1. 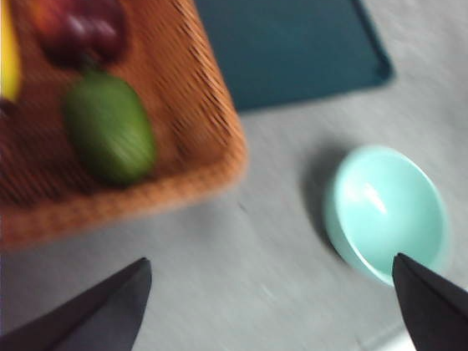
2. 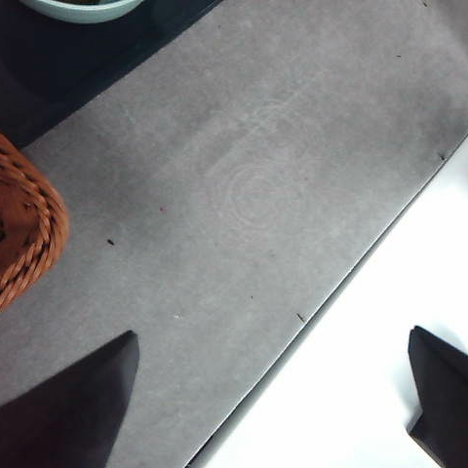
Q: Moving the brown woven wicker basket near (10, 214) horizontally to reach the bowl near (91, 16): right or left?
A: Right
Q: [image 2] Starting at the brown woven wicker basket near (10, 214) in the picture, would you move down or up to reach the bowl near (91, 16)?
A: Up
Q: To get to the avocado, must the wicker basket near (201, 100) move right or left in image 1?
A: Left
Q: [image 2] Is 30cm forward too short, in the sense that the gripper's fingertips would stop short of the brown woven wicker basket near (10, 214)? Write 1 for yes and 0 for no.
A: 0
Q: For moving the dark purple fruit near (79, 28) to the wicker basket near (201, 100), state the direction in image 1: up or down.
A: Down
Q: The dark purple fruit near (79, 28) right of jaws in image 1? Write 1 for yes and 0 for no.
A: 0
